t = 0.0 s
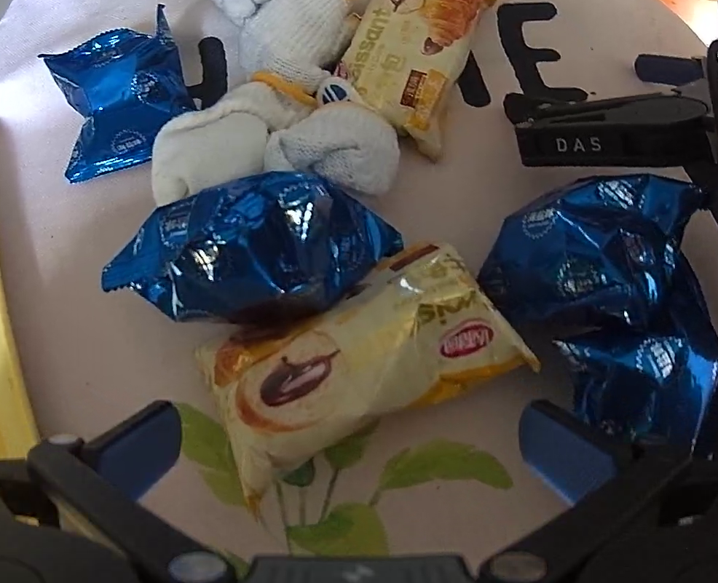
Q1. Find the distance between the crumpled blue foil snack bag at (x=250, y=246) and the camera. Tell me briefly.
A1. The depth is 0.170 m.

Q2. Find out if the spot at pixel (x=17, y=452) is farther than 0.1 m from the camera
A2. yes

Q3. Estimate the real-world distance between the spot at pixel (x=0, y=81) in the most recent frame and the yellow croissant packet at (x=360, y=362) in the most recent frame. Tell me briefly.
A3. Approximately 0.319 m.

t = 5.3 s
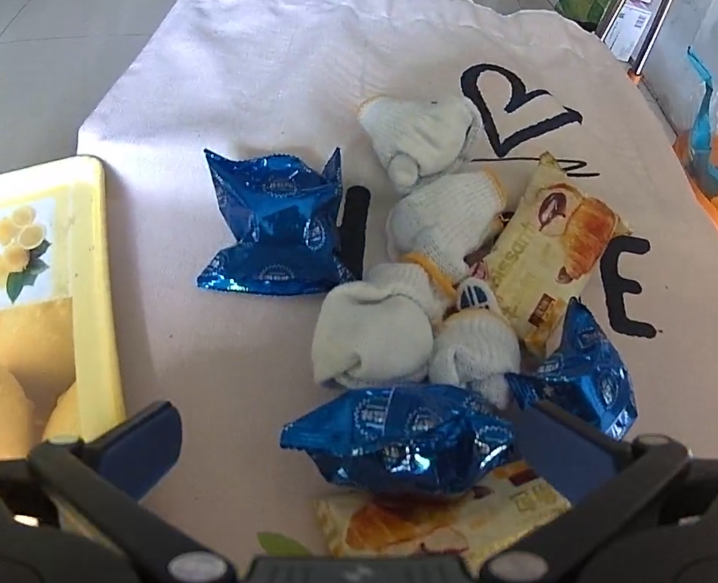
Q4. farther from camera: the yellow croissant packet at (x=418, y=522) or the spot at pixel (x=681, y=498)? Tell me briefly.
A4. The farther one is the yellow croissant packet at (x=418, y=522).

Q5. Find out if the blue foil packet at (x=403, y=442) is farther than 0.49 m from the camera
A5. no

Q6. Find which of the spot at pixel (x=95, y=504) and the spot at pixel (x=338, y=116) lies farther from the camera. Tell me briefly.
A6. Probably the spot at pixel (x=338, y=116).

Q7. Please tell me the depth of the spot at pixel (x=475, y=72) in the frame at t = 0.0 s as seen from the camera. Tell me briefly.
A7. Maybe 0.303 m.

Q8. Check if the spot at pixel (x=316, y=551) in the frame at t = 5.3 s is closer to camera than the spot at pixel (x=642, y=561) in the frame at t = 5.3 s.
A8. no

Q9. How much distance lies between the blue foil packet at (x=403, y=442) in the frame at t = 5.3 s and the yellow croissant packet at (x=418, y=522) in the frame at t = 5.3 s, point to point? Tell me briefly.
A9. Best guess: 0.050 m.

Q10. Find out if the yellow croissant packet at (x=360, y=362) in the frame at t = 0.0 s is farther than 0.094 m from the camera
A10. yes

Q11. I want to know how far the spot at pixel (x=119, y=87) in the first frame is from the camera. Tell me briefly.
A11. About 0.244 m.

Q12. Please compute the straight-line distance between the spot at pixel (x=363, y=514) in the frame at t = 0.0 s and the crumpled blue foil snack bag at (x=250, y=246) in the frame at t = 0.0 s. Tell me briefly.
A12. Close to 0.116 m.

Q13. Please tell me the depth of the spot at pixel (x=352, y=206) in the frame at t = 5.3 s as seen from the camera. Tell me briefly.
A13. 0.354 m, roughly.

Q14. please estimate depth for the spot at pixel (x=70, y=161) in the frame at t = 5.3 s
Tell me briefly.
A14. 0.327 m.

